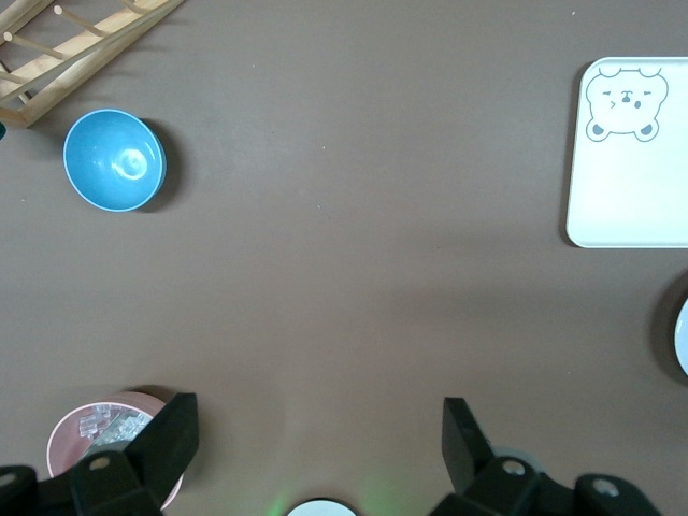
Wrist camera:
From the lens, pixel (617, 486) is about 0.095m away.
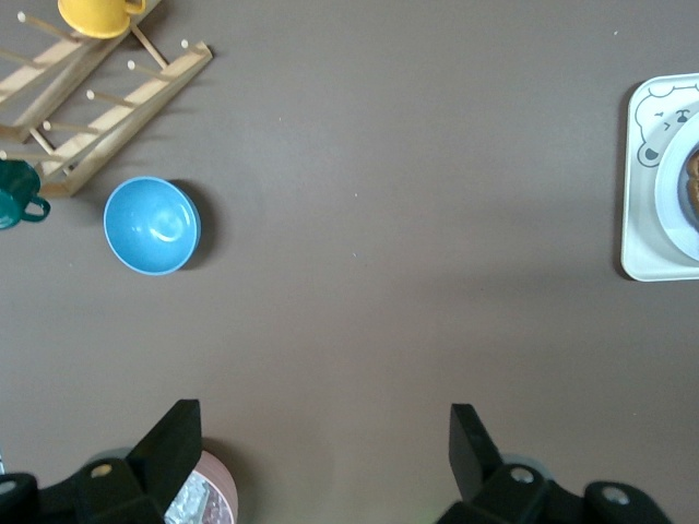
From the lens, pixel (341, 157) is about 0.595m away.
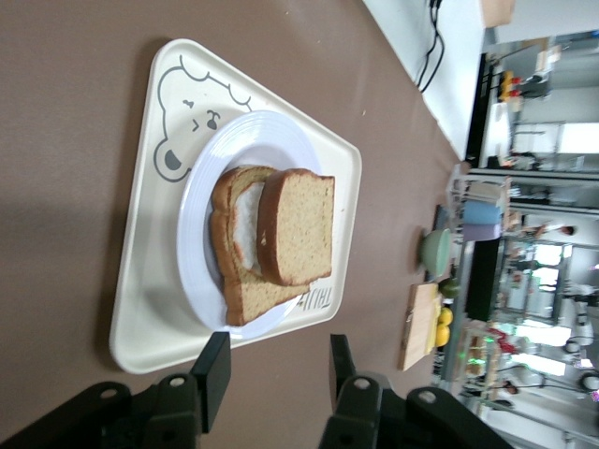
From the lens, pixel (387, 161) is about 0.704m away.
